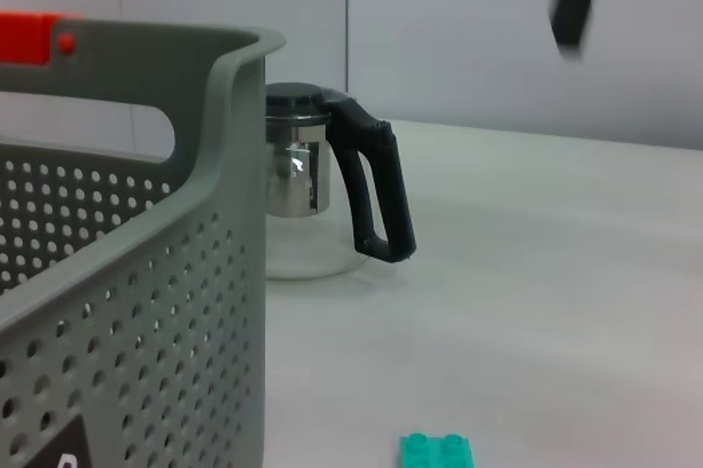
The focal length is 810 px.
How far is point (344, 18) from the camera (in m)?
0.91
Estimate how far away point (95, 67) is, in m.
0.37
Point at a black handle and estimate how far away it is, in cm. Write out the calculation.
Pixel: (355, 134)
Endpoints: (351, 100), (392, 261)
Span in the image = sqrt((392 - 351)^2 + (261 - 100)^2) = 166 px
Actual span: about 10.7 cm
Depth = focal length * actual span / span in the image = 810 * 10.7 / 166 = 52.2 cm
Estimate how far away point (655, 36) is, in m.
0.80
